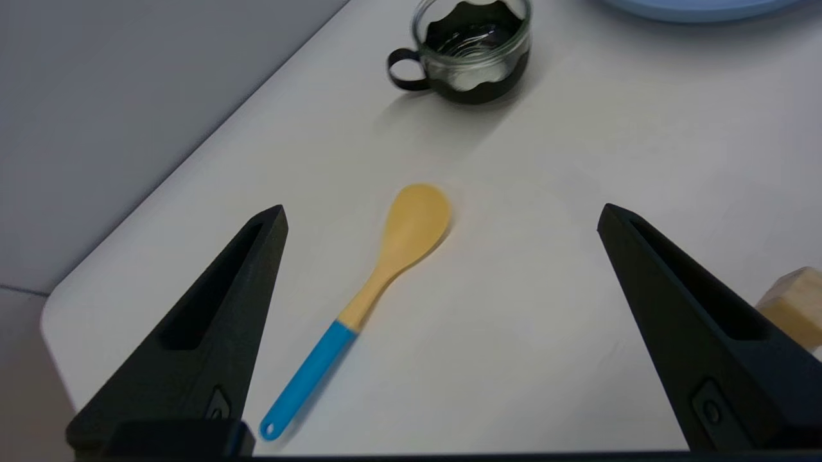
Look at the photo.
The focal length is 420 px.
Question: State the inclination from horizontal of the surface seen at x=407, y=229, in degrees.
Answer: 8°.

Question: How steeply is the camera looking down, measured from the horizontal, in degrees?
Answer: 63°.

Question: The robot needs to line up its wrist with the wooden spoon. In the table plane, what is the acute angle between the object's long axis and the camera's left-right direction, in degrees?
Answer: 58°.

